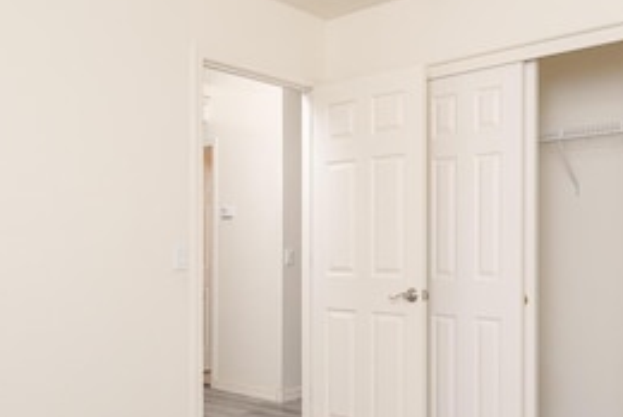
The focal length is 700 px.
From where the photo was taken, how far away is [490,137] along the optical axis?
3392mm

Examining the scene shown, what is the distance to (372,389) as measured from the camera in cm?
355

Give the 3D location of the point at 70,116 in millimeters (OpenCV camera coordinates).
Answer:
(-974, -361, 2970)

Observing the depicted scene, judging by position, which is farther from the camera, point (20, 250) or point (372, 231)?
point (372, 231)

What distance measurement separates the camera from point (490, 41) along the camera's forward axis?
337 cm

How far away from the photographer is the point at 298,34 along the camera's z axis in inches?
156

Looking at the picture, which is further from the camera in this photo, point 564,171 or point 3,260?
point 564,171

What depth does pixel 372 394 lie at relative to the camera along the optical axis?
3.55 m

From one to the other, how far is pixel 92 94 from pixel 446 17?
1.73 m

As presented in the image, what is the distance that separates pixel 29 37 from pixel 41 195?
613 millimetres

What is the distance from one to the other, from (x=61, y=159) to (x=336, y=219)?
148 cm

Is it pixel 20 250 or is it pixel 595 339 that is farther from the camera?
pixel 595 339

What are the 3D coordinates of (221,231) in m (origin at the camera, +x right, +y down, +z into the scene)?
(-0.77, 0.22, 6.14)

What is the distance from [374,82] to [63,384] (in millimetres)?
2086

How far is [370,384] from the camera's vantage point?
3.57 metres

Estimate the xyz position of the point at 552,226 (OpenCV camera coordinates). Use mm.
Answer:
(1349, 109, 3829)

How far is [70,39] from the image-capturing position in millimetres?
2997

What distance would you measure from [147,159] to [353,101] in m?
1.17

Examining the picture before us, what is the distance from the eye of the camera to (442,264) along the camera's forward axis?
3550 mm

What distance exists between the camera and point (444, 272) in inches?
139

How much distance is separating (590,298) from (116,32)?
269 cm
